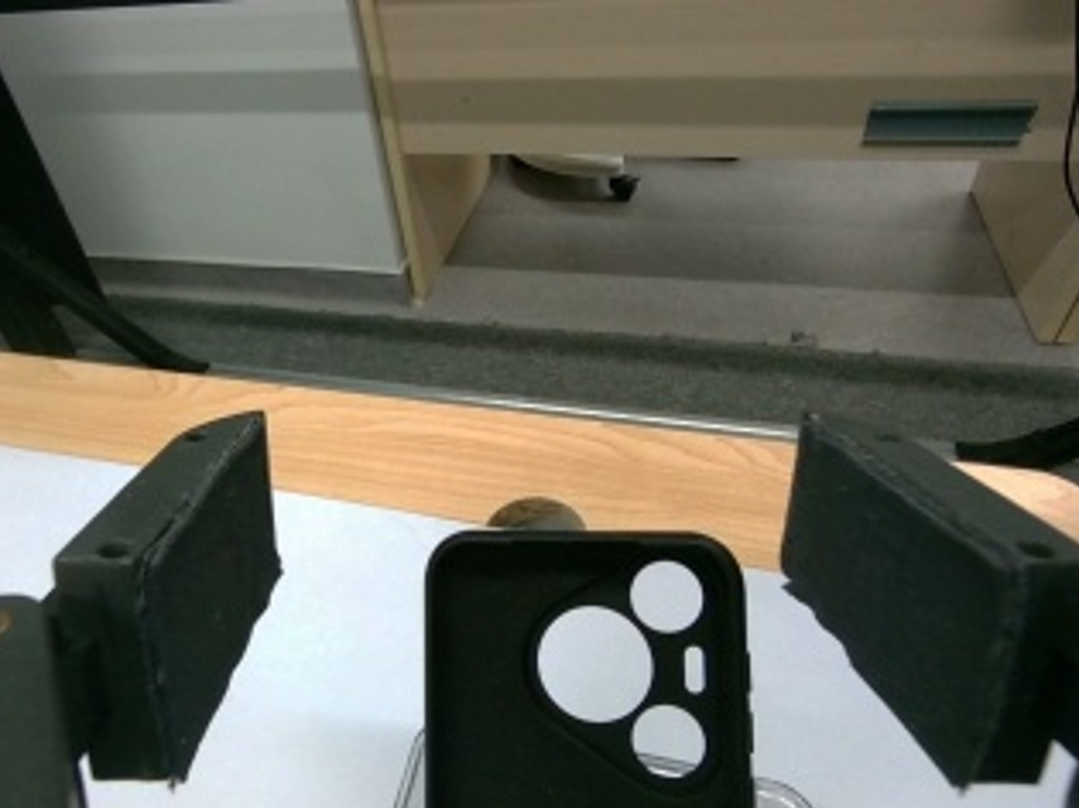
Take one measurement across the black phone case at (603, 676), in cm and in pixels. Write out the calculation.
True span ≈ 7.9 cm
Opposite edges: (426, 676), (748, 676)
Span in pixels = 748 - 426 = 322 px
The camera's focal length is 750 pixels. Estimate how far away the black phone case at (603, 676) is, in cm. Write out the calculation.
Depth = focal length * true span / span in pixels = 750 * 7.9 / 322 = 18.4 cm
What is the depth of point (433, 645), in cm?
19.3
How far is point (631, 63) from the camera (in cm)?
117.4
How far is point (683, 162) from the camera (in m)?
1.95
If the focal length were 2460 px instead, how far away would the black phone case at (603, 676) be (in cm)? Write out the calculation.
Depth = focal length * true span / span in pixels = 2460 * 7.9 / 322 = 60.4 cm
